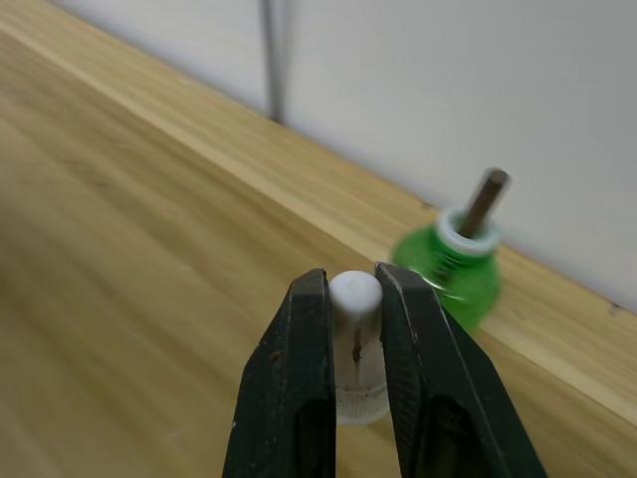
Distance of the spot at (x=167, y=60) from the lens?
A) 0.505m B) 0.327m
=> B
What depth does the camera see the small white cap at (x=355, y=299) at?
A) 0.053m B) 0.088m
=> B
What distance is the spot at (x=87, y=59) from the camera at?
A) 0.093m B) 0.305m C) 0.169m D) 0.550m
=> B
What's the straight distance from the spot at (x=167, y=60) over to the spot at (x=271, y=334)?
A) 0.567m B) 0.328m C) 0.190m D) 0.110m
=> B
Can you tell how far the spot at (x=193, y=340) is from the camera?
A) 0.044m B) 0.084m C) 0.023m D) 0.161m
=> D
